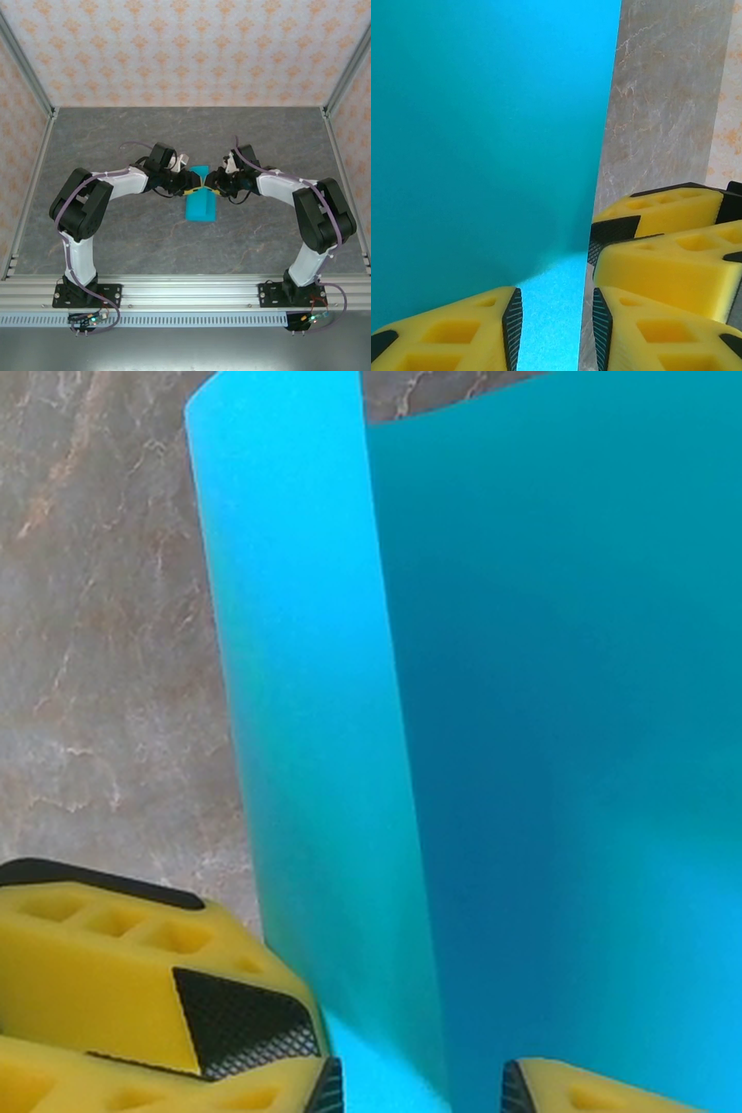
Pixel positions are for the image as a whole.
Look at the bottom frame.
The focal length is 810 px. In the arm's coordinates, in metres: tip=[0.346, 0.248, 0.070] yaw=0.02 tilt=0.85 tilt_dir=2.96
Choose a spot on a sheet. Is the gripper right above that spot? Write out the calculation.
Sheet: pixel (639, 755)
Going straight down, the gripper lands at: (655, 954)
Offset right in the image ≈ -0.005 m
Offset up in the image ≈ 0.030 m
Image right, in the arm's axes = (cos(yaw), sin(yaw)) = (cos(0.02), sin(0.02)) = (1.000, 0.020)
Image up, in the arm's axes = (-sin(yaw), cos(yaw)) = (-0.020, 1.000)
Move = offset right × image right + offset up × image up = -0.005 × (1.000, 0.020) + 0.030 × (-0.020, 1.000) = (-0.006, 0.030) m
Goal = tip + move = (0.346, 0.248) + (-0.006, 0.030) = (0.340, 0.278) m
Distance to move = √((-0.006)² + 0.030²) = 0.031 m
Lined up (within 0.02 m)? 0.031 ≥ 0.02, so no
